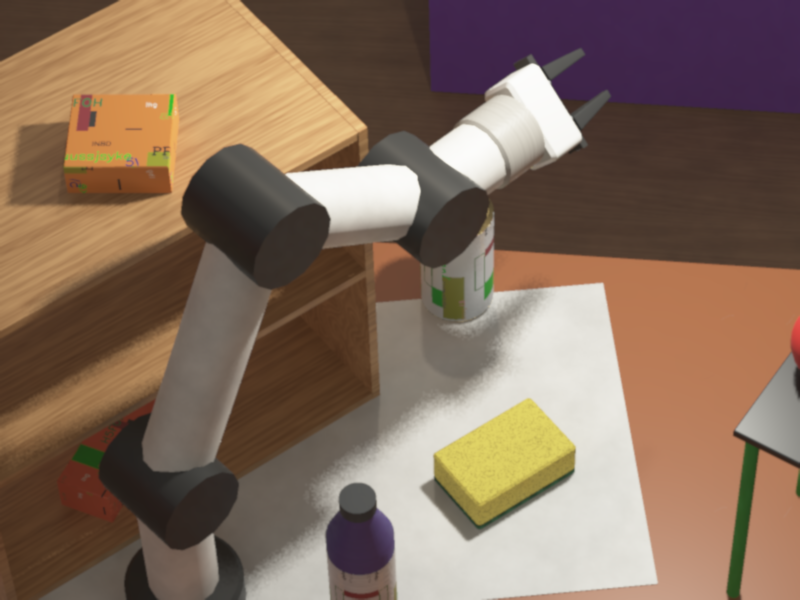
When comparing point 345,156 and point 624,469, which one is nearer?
point 345,156

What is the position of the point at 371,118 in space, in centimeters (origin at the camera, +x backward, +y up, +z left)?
(-369.0, 24.9, 3.9)

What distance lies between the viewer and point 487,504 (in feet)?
7.46

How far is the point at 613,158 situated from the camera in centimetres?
363.3

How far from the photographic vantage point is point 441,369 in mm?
2406

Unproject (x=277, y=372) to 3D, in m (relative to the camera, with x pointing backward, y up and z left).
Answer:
(-2.397, -0.065, 0.109)

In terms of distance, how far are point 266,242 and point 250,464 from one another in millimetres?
432

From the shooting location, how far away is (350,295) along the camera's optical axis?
2.31m

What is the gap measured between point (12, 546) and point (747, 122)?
1.66m

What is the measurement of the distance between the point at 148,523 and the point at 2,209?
26.9 cm

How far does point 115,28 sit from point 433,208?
0.32 metres

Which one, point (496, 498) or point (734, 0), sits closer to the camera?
point (496, 498)

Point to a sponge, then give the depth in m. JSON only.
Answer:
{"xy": [504, 463], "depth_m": 2.292}

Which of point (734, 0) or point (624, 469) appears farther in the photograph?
point (734, 0)

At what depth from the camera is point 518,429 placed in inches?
91.12

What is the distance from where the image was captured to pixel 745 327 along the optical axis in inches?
95.60

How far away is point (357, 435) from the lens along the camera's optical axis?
7.748 feet

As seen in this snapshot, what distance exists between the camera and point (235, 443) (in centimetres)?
234.9
